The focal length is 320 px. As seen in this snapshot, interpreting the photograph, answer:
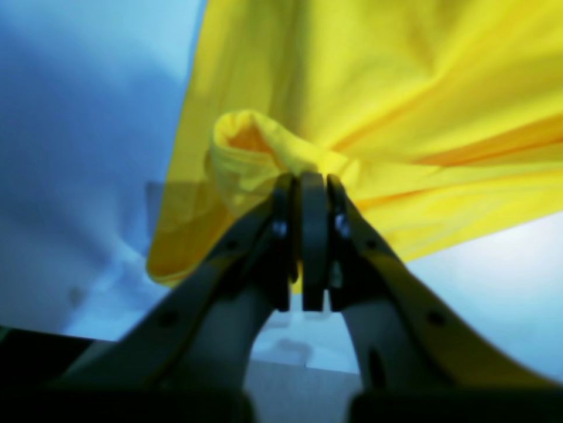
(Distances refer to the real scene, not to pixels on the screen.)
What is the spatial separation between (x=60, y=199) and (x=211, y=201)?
9.8 cm

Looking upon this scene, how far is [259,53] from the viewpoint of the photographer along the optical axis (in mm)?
149

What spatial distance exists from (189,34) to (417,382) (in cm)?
17.0

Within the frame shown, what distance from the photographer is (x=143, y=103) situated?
17.2cm

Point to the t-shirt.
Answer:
[451, 106]

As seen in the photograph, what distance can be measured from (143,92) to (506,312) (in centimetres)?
24.5

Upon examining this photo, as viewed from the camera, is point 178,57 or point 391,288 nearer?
point 391,288

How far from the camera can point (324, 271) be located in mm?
97

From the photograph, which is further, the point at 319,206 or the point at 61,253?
the point at 61,253

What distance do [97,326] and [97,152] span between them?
0.386 feet

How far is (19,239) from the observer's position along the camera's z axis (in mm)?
211

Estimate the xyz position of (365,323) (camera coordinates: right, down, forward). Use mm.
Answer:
(22, 30, 83)

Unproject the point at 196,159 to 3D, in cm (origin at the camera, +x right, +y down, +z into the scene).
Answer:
(-4.5, -2.7, 17.3)

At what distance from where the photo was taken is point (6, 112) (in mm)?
187

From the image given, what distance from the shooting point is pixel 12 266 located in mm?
218

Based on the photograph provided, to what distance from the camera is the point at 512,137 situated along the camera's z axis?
14.3cm

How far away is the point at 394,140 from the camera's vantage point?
14.5 centimetres

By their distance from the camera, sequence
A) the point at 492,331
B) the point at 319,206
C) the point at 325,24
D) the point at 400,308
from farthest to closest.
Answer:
the point at 492,331 → the point at 325,24 → the point at 319,206 → the point at 400,308
